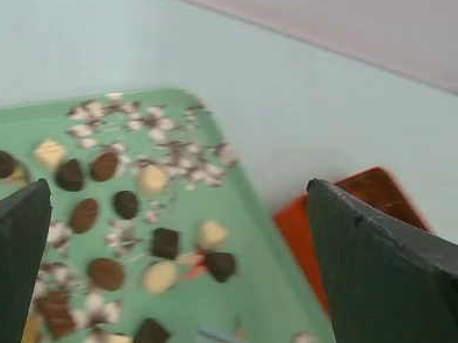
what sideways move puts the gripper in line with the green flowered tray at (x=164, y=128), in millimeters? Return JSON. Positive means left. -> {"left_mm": 19}
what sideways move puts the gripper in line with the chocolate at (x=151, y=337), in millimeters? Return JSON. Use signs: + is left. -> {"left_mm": 25}
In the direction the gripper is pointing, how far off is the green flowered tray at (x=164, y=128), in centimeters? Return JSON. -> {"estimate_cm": 27.2}
